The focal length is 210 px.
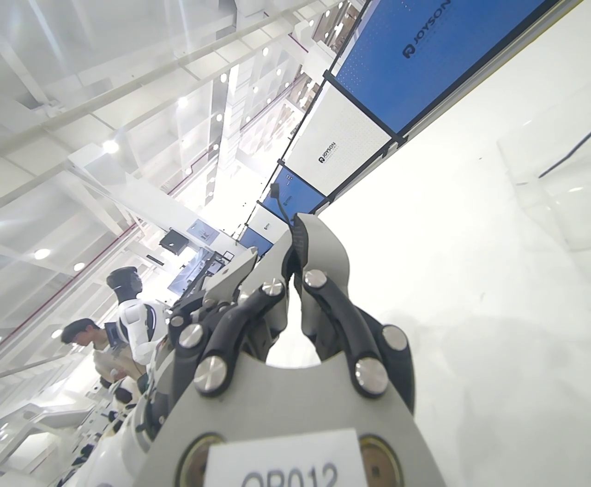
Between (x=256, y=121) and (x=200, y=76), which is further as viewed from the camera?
(x=256, y=121)

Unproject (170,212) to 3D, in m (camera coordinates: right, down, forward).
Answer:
(-2.519, -0.299, 3.723)

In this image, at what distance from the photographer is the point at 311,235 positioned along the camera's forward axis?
11.0cm

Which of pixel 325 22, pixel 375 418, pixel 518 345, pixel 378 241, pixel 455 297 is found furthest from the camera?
pixel 325 22

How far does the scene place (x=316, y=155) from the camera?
250.3 centimetres

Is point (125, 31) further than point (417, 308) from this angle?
Yes

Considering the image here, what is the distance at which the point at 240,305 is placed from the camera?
79mm

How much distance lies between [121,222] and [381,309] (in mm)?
5881

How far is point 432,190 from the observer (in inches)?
11.29

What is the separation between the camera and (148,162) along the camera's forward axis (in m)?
4.036

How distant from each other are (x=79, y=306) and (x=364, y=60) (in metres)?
6.894

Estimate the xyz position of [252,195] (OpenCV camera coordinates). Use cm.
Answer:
(-147.8, -87.4, 537.8)

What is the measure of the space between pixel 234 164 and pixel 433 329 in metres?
5.989

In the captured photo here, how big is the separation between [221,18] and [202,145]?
94.64 inches

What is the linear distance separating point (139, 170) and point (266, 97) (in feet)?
11.472

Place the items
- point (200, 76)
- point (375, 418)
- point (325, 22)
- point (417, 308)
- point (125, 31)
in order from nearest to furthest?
1. point (375, 418)
2. point (417, 308)
3. point (125, 31)
4. point (200, 76)
5. point (325, 22)

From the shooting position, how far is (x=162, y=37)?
326.6 centimetres

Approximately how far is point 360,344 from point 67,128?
4.566 metres

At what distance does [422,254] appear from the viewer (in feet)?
0.754

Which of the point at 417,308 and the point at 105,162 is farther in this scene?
the point at 105,162

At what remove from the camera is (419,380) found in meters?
0.153

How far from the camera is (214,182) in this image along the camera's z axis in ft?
17.599

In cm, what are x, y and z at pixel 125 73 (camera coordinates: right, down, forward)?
(-283.3, -241.7, 317.6)
